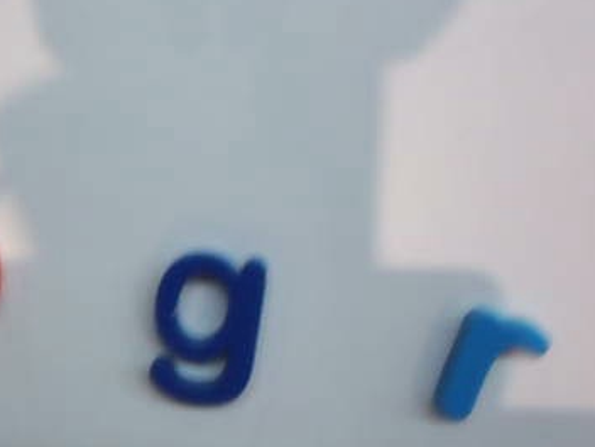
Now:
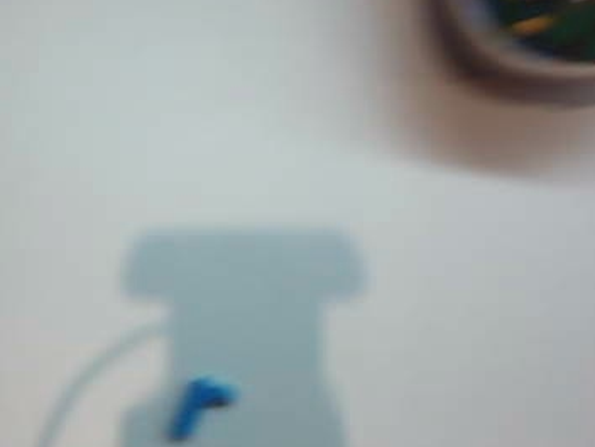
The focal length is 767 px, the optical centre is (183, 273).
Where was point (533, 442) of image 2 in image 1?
out of view
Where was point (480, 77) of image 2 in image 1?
out of view
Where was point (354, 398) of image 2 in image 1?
out of view
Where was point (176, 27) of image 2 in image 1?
out of view
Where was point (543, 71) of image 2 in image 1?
out of view
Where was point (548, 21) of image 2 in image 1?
out of view
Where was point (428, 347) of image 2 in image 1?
out of view
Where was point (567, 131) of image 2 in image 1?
out of view
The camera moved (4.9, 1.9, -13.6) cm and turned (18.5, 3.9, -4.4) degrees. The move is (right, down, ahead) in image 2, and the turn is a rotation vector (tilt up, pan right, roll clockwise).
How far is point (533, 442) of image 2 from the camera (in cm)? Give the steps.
Match in image 1: out of view, so can't triangulate
Depth by eye ≈ 28.8 cm
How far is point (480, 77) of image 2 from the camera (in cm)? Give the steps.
Match in image 1: out of view, so can't triangulate
Depth by eye ≈ 30.9 cm
